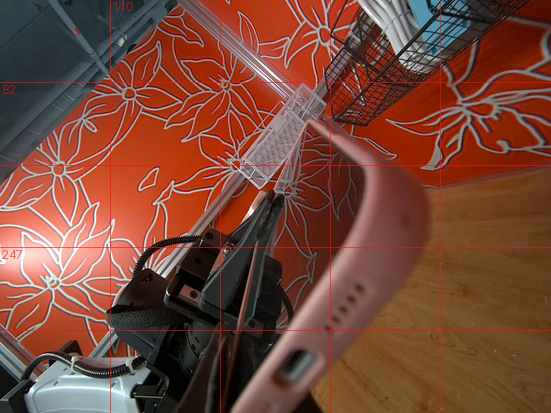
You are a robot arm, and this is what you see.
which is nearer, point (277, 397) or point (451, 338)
point (277, 397)
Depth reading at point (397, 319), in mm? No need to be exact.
477
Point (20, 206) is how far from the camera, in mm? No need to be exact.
570
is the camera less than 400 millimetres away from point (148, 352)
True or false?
True
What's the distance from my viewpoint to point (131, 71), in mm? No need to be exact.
667
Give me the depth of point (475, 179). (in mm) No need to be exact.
570
